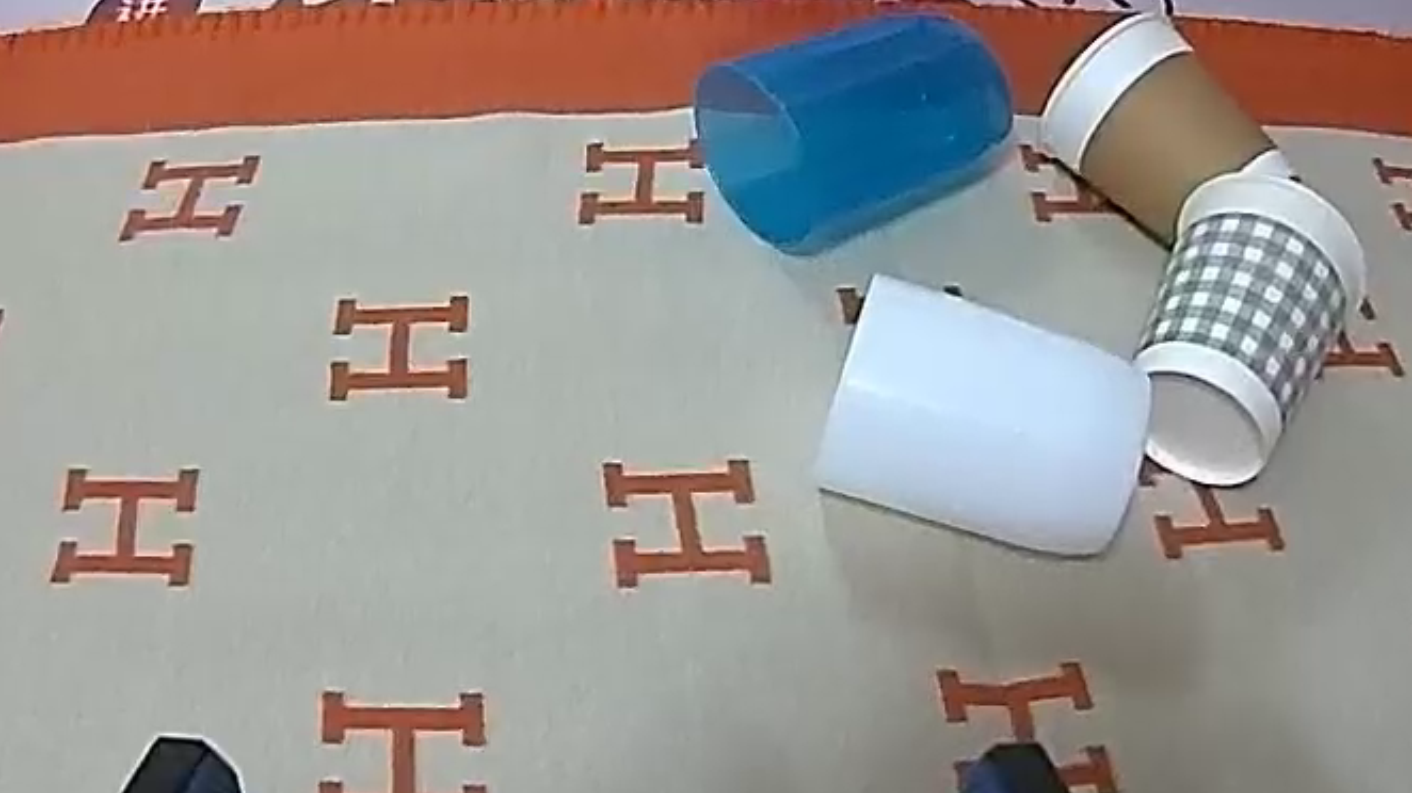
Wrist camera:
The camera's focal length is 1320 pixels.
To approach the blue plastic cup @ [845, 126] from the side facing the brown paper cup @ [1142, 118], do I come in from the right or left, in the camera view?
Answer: right
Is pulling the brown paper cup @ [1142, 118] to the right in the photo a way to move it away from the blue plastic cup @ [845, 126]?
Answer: yes
